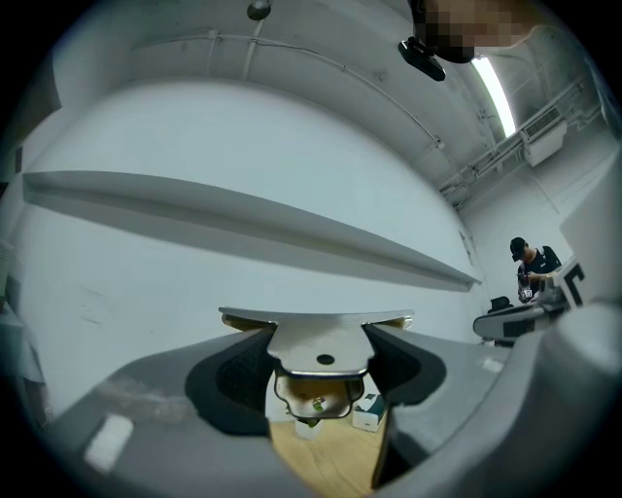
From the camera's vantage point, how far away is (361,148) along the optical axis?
100.0 centimetres

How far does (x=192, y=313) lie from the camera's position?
0.358 metres

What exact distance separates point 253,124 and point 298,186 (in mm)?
498

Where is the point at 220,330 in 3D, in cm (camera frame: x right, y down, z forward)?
(-29.0, 24.5, 37.7)

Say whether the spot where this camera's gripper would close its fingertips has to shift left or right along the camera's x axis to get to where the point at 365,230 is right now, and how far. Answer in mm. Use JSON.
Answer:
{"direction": "right", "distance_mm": 207}

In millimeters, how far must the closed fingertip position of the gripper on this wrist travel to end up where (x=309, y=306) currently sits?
450

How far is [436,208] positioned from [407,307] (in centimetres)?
132.5

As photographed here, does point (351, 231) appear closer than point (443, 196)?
Yes

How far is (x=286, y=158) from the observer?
0.565 meters

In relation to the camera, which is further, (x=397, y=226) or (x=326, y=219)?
(x=397, y=226)

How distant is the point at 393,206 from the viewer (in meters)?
0.794

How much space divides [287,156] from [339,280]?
0.598m

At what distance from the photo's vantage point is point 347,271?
2.189 feet

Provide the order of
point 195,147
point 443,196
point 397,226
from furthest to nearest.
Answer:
point 443,196
point 397,226
point 195,147

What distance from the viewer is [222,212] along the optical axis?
19.43 inches

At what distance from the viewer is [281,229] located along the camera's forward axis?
1.944ft

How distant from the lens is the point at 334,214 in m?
0.539

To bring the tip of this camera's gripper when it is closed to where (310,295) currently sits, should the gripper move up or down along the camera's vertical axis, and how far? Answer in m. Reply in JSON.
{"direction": "down", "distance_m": 0.116}

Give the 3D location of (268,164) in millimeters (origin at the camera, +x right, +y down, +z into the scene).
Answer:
(-174, -335, 506)

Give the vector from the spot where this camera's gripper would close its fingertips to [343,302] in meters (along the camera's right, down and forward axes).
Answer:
(0.119, 0.163, 0.488)

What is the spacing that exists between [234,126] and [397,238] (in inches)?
38.38

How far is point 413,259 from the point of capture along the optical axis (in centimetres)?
83.0

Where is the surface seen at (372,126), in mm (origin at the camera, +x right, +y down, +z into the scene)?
(696, -1470, 1354)

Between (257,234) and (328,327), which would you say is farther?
(257,234)

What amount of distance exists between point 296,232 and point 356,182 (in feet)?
1.386

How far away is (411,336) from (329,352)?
54mm

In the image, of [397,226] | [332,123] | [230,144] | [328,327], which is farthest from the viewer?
[332,123]
